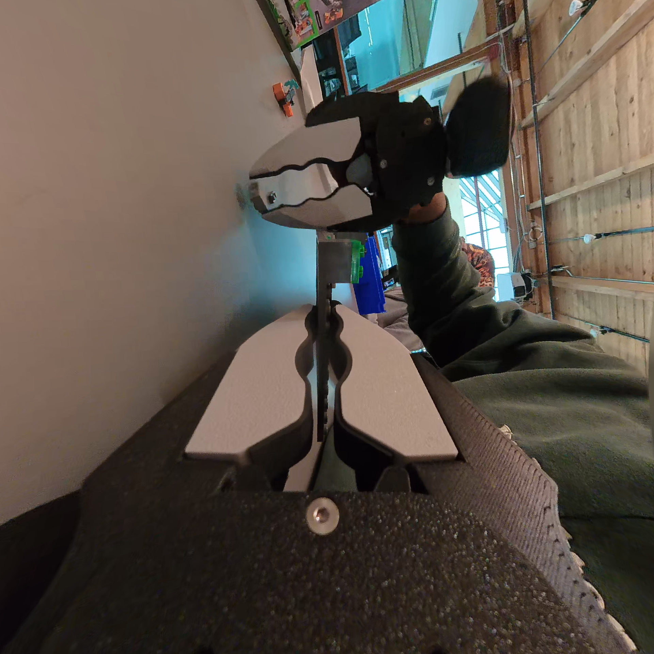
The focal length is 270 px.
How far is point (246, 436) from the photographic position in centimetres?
6.7

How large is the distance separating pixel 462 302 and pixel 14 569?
0.46m

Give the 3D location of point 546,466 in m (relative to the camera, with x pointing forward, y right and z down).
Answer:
(0.219, 0.175, 0.111)

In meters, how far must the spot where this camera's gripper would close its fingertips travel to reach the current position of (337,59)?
3.71

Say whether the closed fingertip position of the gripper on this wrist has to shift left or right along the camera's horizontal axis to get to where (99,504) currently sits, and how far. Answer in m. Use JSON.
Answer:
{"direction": "left", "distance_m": 0.043}

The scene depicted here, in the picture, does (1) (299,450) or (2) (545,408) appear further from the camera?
(2) (545,408)

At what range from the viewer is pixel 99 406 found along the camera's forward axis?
9.4cm

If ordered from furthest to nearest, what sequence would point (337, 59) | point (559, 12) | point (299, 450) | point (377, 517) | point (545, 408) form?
point (559, 12) > point (337, 59) > point (545, 408) > point (299, 450) > point (377, 517)

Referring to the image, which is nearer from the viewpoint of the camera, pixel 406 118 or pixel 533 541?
pixel 533 541

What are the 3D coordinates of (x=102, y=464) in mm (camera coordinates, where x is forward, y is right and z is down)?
(85, -69, 42)

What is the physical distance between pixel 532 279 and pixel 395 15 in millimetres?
4932

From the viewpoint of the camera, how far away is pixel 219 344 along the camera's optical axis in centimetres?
16.2

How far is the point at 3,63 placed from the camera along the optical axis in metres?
0.09

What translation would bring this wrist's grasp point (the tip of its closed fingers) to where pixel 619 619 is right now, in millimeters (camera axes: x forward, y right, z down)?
(7, 162, 170)

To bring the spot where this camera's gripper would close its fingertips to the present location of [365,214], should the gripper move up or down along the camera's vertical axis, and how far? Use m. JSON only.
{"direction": "up", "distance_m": 0.086}

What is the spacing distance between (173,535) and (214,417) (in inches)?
1.09

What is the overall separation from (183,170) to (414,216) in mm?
238

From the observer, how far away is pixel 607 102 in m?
3.06

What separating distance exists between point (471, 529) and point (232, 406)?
0.06 m

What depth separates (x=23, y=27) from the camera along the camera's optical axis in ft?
0.31

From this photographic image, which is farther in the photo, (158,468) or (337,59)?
(337,59)

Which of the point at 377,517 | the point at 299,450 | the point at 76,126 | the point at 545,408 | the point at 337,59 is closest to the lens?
the point at 377,517

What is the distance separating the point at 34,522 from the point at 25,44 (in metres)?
0.15

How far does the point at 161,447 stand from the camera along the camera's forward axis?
2.50 inches

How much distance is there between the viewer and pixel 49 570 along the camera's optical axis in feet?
0.22

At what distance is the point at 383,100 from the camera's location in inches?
7.98

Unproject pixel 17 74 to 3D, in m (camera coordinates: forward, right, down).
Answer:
(0.089, -0.101, -0.082)
